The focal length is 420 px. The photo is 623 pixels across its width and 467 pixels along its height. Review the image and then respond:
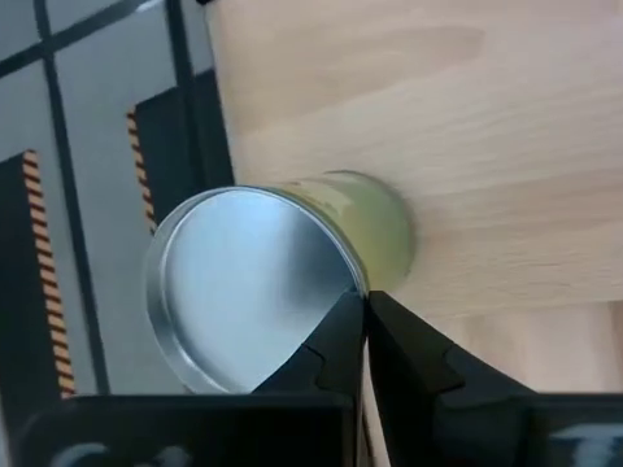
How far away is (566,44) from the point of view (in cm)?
16.9

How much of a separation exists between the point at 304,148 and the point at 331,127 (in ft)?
0.058

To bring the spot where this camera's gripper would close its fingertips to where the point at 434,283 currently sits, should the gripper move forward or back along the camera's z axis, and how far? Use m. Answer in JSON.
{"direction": "forward", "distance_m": 0.086}

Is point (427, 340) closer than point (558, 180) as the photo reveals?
Yes

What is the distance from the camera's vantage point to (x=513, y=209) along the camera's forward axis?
0.180 meters

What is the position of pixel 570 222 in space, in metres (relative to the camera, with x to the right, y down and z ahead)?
(0.108, -0.005, 0.171)

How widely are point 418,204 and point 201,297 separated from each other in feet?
0.366

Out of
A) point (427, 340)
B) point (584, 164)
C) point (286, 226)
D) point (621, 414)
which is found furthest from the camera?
point (584, 164)

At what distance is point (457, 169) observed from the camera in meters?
0.188

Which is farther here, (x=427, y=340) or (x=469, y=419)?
(x=427, y=340)

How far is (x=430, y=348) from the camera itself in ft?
0.237

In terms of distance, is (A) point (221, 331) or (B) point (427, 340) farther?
(A) point (221, 331)

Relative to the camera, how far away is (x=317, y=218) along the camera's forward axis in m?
0.114

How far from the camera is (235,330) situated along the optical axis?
0.420 ft

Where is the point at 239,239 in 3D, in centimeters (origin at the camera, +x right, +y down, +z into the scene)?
(-2.1, 0.2, 12.4)

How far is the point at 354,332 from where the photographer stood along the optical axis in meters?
0.080

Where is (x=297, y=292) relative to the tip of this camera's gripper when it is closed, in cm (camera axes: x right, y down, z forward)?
(-1.7, -0.3, 1.1)

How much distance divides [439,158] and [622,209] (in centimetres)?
7.6

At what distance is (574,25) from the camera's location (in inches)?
6.62

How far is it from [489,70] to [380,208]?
0.259ft

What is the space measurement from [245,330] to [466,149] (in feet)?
0.415

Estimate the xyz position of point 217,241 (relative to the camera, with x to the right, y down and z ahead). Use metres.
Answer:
(-0.028, 0.003, 0.127)

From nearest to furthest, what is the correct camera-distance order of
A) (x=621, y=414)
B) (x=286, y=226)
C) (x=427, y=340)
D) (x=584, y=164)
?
(x=621, y=414)
(x=427, y=340)
(x=286, y=226)
(x=584, y=164)

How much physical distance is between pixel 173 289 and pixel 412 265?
111 millimetres

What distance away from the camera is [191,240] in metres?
0.130

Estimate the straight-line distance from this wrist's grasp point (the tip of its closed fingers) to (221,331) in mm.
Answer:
47

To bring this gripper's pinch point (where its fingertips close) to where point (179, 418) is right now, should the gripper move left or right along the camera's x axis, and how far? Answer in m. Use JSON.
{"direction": "left", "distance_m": 0.025}
